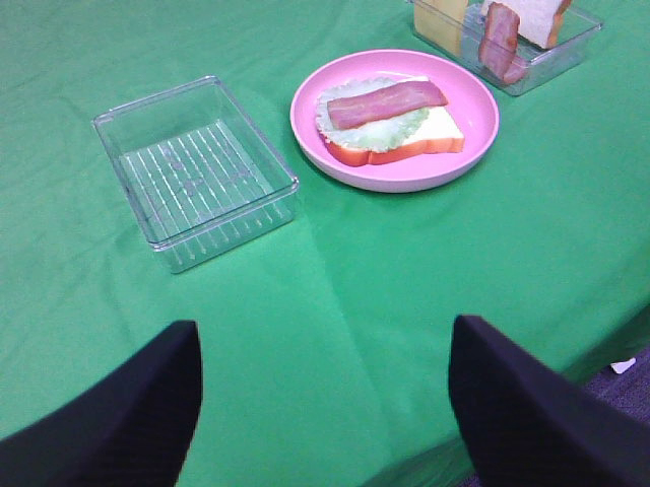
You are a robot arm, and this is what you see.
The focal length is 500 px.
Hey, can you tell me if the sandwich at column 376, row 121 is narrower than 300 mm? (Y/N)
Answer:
Y
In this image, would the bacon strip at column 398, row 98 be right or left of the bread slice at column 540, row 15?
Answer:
left
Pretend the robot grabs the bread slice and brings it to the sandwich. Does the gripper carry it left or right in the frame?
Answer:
left
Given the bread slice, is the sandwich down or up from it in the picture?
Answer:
down
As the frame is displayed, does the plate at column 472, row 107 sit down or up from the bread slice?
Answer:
down
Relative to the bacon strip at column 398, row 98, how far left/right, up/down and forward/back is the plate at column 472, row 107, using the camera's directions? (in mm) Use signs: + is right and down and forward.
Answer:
+80, +6, +11
